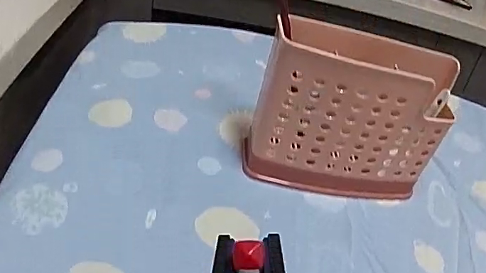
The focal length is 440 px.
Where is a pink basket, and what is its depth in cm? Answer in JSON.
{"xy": [344, 119], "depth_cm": 37.3}
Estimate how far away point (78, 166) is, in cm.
37.8
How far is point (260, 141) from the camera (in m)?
0.401
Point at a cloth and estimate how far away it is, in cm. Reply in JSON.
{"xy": [114, 202], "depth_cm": 35.7}
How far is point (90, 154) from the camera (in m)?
0.391
